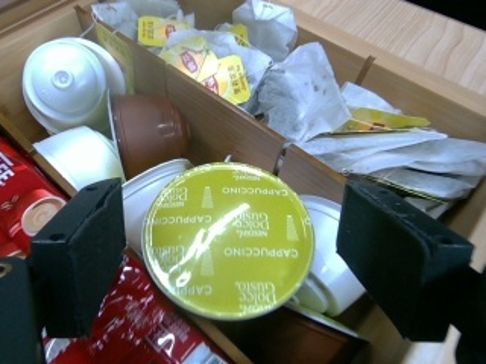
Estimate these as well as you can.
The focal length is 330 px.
(1) Could you tell me the width of the yellow cappuccino pod seen at (228,243)? Report lengths in inches. Answer in JSON.
Solution: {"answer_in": 2.0}
